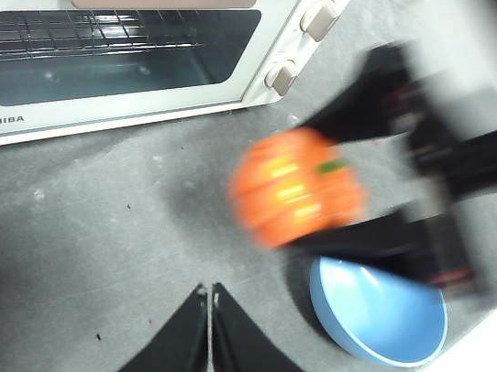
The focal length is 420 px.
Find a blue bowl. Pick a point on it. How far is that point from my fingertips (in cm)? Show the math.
Where the fingertips would meet: at (213, 296), depth ≈ 12.3 cm
Blue bowl: at (385, 317), depth ≈ 42.3 cm
Ahead = object depth − fingertip depth = 42.3 − 12.3 = 30.0 cm
Right of the fingertips ≈ 17.6 cm
Down from the fingertips ≈ 9.3 cm
Distance = √(ahead² + right² + down²) = √(30.0² + 17.6² + 9.3²) = 36.0 cm
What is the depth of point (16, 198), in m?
0.360
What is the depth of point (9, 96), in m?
0.314
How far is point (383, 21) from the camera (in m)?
0.796
